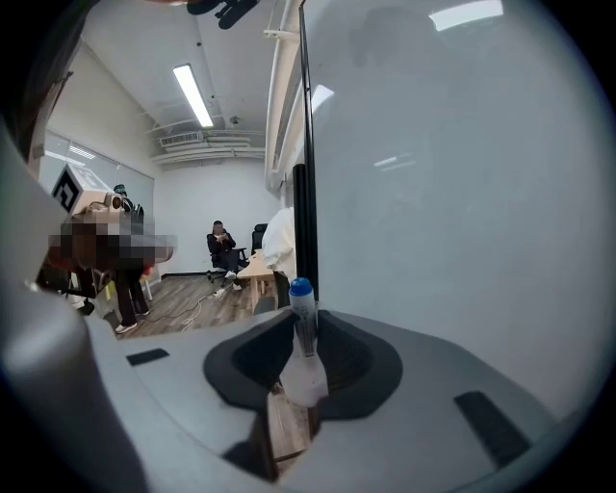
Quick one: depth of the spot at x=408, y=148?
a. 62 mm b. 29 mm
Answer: a.
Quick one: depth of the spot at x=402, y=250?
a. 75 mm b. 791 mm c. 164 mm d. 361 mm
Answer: a.
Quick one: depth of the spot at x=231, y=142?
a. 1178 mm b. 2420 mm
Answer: b.
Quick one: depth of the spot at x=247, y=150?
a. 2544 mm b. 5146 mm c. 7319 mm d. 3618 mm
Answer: a.
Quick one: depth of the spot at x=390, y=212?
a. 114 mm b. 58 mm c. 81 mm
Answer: c.
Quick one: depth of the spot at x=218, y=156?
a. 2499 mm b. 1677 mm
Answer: a.
